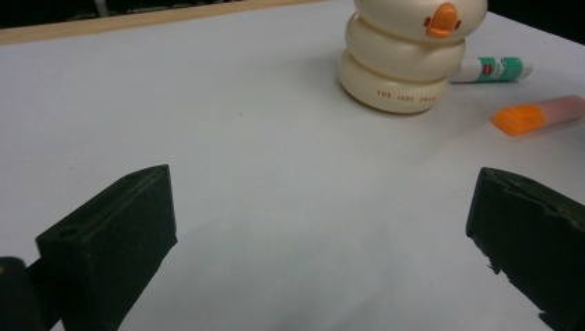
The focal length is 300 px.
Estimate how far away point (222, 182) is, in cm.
19.4
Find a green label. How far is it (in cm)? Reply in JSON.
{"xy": [500, 68], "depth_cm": 32.1}
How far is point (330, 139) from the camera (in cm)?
23.6
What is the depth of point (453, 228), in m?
0.188
